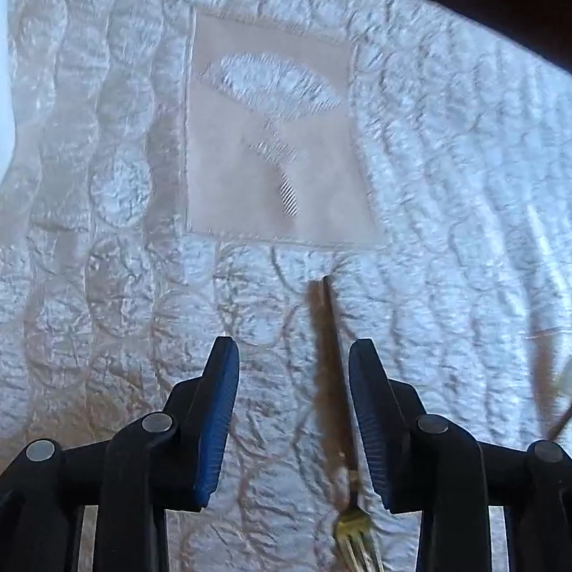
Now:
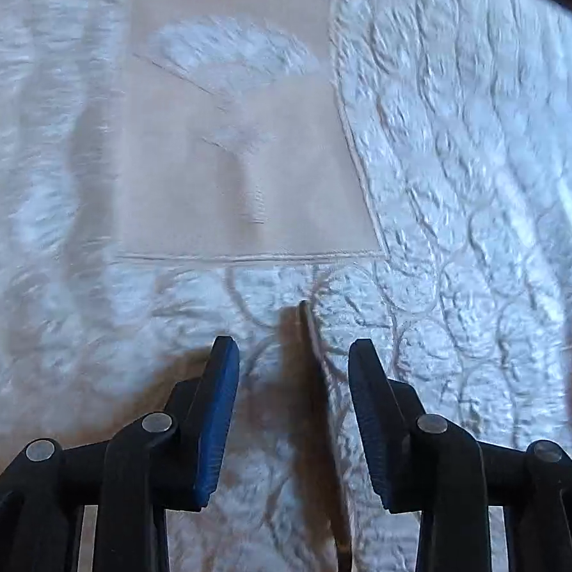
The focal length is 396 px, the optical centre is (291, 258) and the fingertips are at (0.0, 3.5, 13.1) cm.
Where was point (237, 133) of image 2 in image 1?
[276, 147]
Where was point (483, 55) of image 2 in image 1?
[469, 99]
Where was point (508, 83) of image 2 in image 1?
[489, 123]
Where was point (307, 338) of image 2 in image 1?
[328, 303]
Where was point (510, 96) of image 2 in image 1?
[490, 134]
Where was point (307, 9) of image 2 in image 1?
[332, 55]
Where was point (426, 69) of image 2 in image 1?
[422, 109]
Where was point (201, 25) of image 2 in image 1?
[251, 60]
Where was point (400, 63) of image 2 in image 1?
[402, 102]
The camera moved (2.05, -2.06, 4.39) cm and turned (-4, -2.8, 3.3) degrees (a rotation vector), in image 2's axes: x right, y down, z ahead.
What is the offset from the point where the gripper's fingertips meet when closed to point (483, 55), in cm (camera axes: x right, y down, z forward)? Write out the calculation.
In image 1: (469, 99)
Lens distortion: too large to triangulate
Depth ≈ 19.4 cm
Right of the camera ≈ 11.5 cm
Down from the camera ≈ -12.2 cm
Offset = (right, down, depth) - fingertips = (11.5, -12.2, 19.4) - (0.0, 3.5, 13.1) = (11.5, -15.7, 6.3) cm
Between the fingers? no
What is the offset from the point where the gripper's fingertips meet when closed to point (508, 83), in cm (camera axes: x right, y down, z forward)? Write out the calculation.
In image 1: (489, 123)
Lens distortion: too large to triangulate
Depth ≈ 20.2 cm
Right of the camera ≈ 13.6 cm
Down from the camera ≈ -10.9 cm
Offset = (right, down, depth) - fingertips = (13.6, -10.9, 20.2) - (0.0, 3.5, 13.1) = (13.6, -14.4, 7.1) cm
Between the fingers? no
